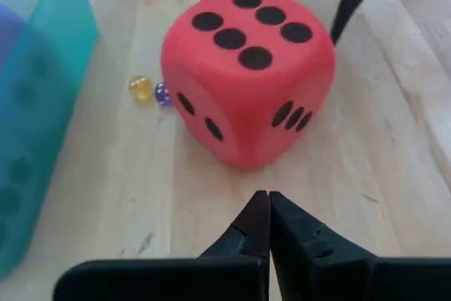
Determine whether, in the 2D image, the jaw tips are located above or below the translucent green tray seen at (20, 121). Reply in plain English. The jaw tips appear below the translucent green tray seen at (20, 121) in the 2D image.
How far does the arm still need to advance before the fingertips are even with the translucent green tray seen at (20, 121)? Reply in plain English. The forward offset of the translucent green tray seen at (20, 121) from the gripper's fingertips along the tool axis is 5.8 cm.
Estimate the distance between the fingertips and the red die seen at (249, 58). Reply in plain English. Right now, the red die seen at (249, 58) is 6.8 cm from the gripper tips.
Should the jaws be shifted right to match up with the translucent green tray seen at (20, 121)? No.
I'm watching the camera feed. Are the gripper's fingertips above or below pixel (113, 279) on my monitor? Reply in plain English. In the photo, the gripper's fingertips are above pixel (113, 279).
